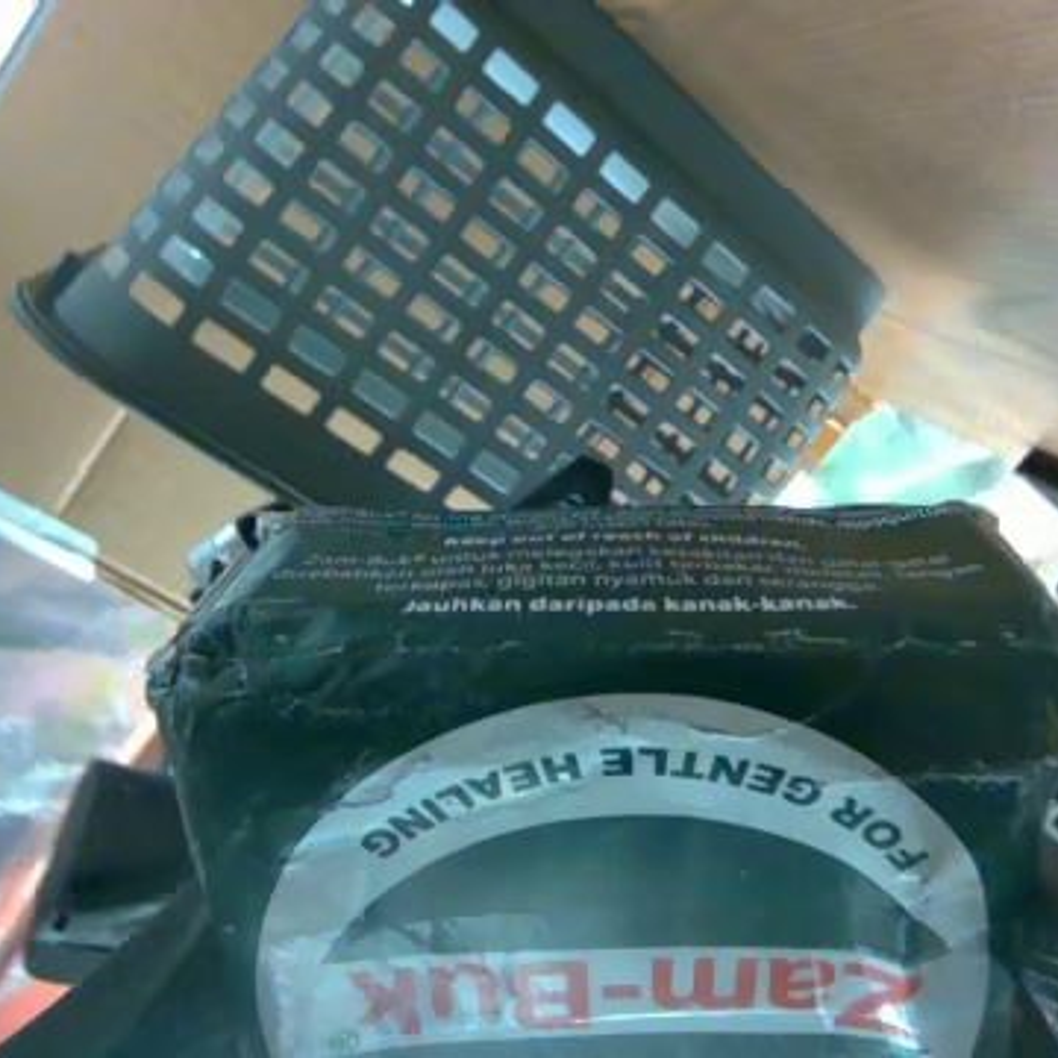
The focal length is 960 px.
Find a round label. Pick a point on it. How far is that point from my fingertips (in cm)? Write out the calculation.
Where the fingertips would meet: at (589, 875), depth: about 9.5 cm
Round label: at (630, 865), depth: about 6.9 cm
Forward = object depth - fingertip depth = 6.9 - 9.5 = -2.6 cm
Right of the fingertips: about 0.3 cm
Down from the fingertips: about -1.0 cm
Total distance = sqrt(forward^2 + right^2 + down^2) = sqrt((-2.6)^2 + 0.3^2 + (-1.0)^2) = 2.8 cm
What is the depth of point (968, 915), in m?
0.07
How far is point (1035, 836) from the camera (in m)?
0.07
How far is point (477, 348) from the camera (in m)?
0.48
